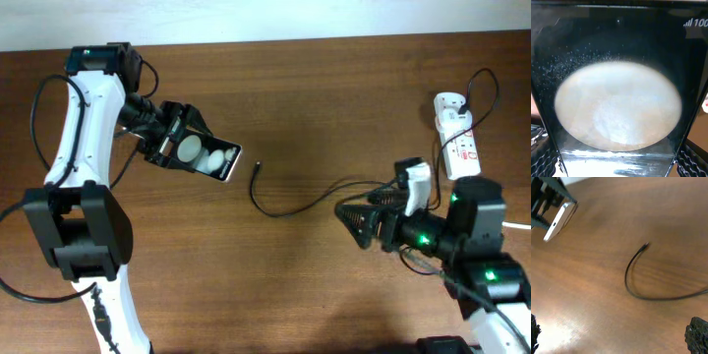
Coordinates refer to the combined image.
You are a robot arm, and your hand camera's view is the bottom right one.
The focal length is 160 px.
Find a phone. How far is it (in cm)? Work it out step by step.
Location: (559, 221)
Edges: (545, 241), (572, 202)
Apparent size = sqrt((572 - 545)^2 + (241 - 202)^2) = 47 px
Actual size: about 8.2 cm
Depth = focal length * actual size / apparent size = 160 * 8.2 / 47 = 27.9 cm
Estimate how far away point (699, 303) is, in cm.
26.2
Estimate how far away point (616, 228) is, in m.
0.482
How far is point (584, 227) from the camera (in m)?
0.592
